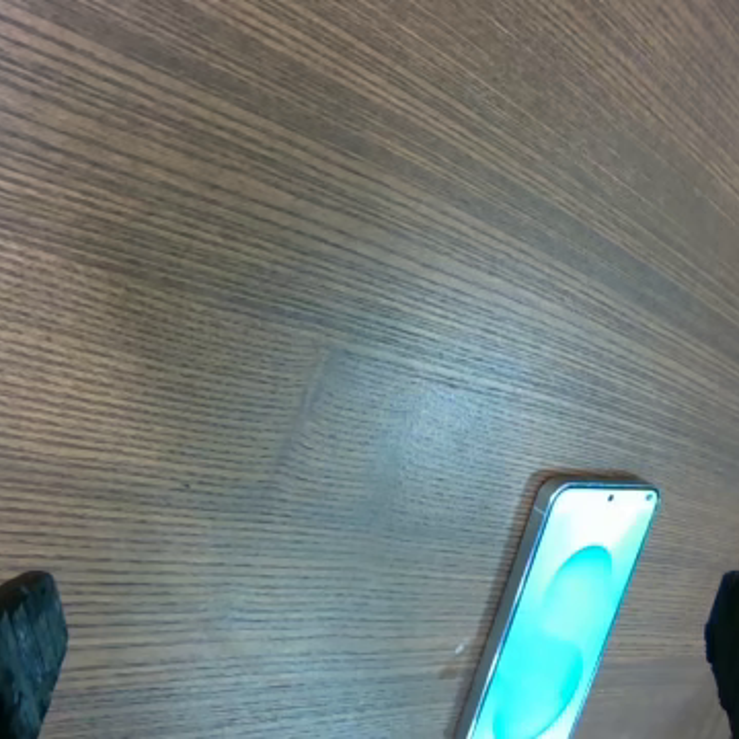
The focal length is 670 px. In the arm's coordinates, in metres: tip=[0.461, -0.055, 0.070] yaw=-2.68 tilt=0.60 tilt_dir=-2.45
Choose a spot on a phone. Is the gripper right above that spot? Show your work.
Phone: at (592, 514)
Spot straight below the gripper: (198, 417)
Gap right in the image ≈ 0.145 m
Gap up in the image ≈ -0.069 m
Image right, in the arm's axes = (cos(yaw), sin(yaw)) = (cos(-2.68), sin(-2.68)) = (-0.895, -0.445)
Image up, in the arm's axes = (-sin(yaw), cos(yaw)) = (0.445, -0.895)
Move = gap right · image right + gap up · image up = 0.145 · (-0.895, -0.445) + (-0.069) · (0.445, -0.895) = (-0.160, -0.003) m
Goal = tip + move = (0.461, -0.055) + (-0.160, -0.003) = (0.301, -0.058) m
Distance to move = √((-0.160)² + (-0.003)²) = 0.160 m
Lined up (within 0.02 m)? 0.160 ≥ 0.02, so no
